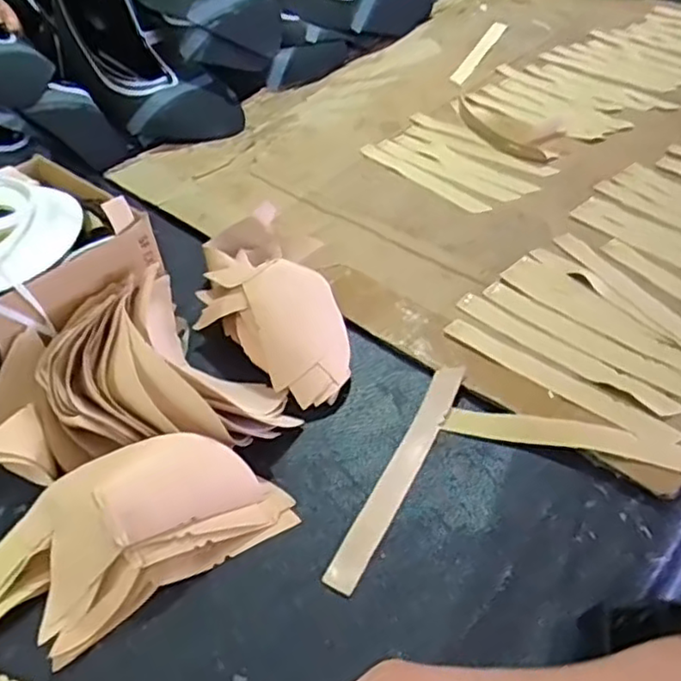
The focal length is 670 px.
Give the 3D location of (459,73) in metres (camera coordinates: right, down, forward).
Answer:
(0.148, -0.331, 0.828)

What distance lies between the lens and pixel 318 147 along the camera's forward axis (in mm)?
734

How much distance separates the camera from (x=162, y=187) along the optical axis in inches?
27.53

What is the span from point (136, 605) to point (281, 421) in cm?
14.6

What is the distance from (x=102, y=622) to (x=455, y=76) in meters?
0.712

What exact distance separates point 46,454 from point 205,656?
16.6 cm

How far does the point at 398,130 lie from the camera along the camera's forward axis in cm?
74.5

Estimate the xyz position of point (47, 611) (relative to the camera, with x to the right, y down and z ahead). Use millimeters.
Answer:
(-167, 155, 382)

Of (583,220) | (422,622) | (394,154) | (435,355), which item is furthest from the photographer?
(394,154)

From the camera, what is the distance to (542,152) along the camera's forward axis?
0.666m

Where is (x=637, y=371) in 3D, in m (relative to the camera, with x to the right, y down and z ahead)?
(0.207, 0.021, 0.465)

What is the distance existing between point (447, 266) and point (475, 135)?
22.8cm

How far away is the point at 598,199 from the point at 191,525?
0.459 meters

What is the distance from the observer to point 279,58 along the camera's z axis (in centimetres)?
84.0

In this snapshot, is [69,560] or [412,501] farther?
[412,501]

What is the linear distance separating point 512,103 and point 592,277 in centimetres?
31.7

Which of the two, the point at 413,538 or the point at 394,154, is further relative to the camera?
the point at 394,154

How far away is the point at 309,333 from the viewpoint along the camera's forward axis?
481 millimetres

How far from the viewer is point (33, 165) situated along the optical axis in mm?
566

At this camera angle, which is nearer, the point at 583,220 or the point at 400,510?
the point at 400,510

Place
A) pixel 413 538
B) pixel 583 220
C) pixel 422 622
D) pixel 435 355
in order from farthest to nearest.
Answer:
pixel 583 220 → pixel 435 355 → pixel 413 538 → pixel 422 622

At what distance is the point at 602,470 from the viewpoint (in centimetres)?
41.8

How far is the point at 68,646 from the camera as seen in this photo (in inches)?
14.46
